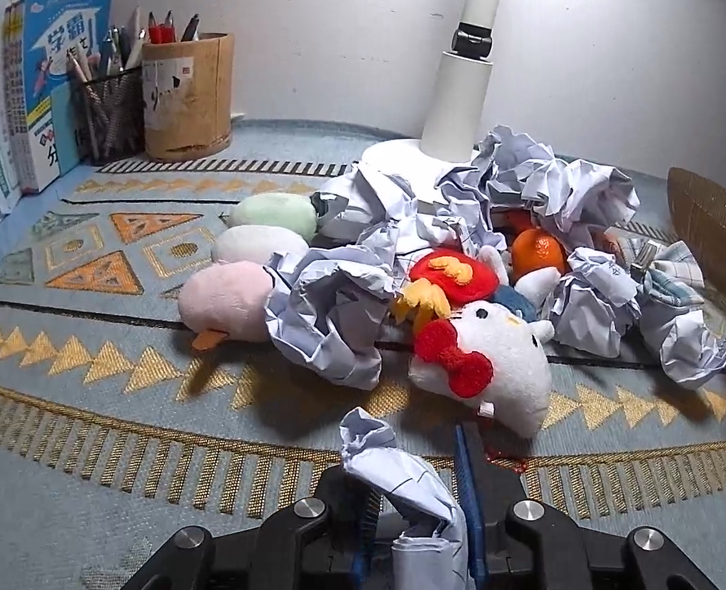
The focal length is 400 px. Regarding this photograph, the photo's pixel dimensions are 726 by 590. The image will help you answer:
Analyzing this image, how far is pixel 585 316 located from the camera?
0.580 feet

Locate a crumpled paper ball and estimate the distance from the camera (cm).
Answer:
(416,546), 7.0 cm

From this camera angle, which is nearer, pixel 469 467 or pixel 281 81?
pixel 469 467

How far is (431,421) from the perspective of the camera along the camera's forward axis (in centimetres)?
15.7

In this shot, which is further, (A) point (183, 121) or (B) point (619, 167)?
(B) point (619, 167)

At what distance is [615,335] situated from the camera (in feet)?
0.548

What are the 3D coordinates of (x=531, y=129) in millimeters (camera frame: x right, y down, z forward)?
(181, -191, 389)

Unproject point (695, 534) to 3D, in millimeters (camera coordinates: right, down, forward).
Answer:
(148, 107, 107)

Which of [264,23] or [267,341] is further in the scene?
[264,23]

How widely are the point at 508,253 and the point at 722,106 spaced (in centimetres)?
44.1

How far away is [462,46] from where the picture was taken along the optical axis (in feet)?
0.945

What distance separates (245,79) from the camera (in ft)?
1.252

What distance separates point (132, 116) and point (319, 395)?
1.235 feet

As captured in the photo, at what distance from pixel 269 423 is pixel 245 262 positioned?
0.076 metres

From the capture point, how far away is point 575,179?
20.3 centimetres

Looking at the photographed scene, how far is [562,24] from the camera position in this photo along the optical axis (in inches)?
12.11

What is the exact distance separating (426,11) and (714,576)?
48.5cm

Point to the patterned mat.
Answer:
(66, 417)

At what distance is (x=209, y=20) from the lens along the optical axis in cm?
33.4
